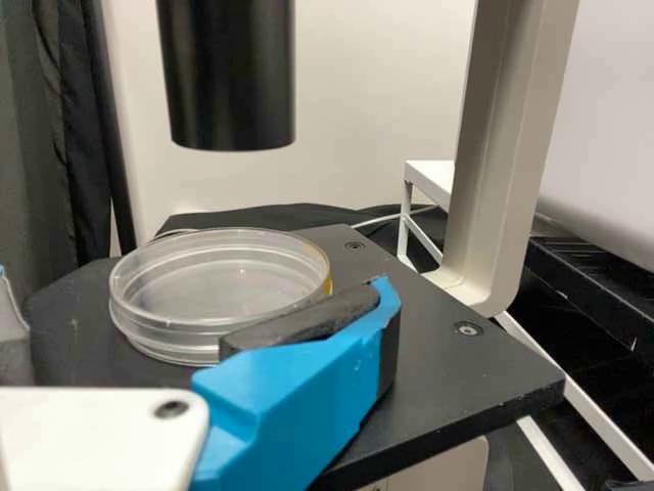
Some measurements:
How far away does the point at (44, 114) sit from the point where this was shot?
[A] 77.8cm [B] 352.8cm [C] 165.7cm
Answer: A
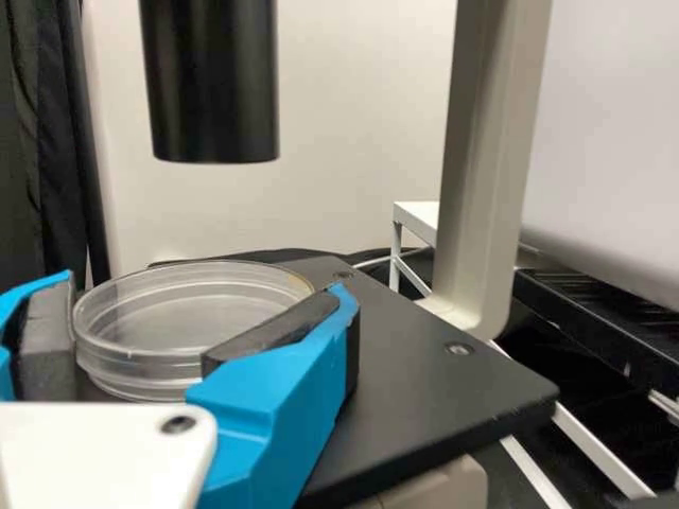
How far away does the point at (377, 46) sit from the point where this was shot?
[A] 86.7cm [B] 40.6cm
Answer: A
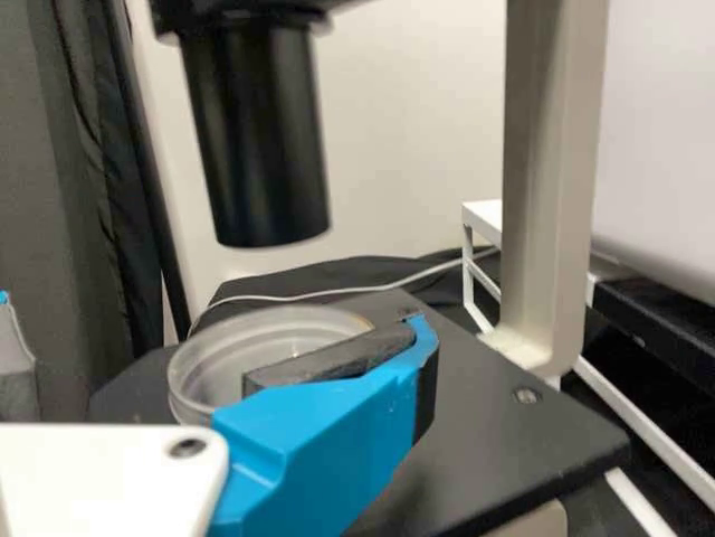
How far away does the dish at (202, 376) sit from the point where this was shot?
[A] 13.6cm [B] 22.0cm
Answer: B
